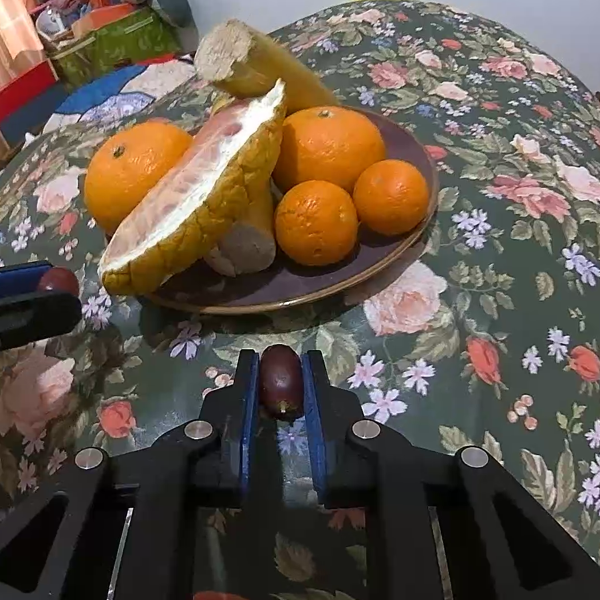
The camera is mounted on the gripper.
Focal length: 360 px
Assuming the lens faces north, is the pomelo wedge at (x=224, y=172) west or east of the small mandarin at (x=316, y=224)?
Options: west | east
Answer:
west
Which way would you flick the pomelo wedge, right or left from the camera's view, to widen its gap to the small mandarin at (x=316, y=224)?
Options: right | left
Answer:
left
